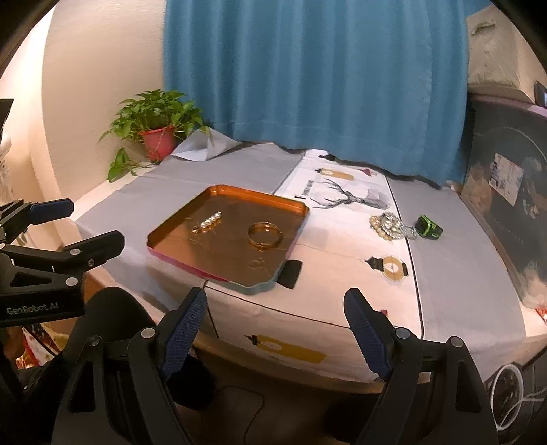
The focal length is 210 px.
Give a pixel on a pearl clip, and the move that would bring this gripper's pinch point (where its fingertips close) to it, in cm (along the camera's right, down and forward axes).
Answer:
[209, 220], offset (-12.9, -5.8, 27.5)

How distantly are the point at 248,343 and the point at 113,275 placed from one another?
389 mm

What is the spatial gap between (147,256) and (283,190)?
0.35m

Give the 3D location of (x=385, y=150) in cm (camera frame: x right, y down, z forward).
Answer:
(38.8, -28.4, 62.3)

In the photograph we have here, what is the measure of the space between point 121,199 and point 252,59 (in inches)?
26.57

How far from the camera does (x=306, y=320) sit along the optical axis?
252 millimetres

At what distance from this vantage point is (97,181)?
59.5 centimetres

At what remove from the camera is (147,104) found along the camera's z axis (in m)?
0.57

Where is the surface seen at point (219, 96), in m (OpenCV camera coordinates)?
(-0.220, -0.550, 0.710)

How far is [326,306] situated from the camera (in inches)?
10.44

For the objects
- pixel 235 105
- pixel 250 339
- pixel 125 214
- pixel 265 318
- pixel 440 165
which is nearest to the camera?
pixel 265 318

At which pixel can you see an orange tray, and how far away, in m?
[290,202], 0.459 m

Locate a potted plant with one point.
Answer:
[158,127]

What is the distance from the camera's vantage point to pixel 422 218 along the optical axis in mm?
393

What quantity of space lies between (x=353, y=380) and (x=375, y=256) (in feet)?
0.80

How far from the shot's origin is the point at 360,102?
568 mm

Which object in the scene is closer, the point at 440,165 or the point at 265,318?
the point at 265,318

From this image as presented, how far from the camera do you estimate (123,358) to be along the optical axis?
0.06m

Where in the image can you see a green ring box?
[429,227]

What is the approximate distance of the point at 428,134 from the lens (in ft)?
1.75

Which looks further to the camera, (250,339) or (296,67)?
(296,67)

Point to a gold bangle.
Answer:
[265, 234]
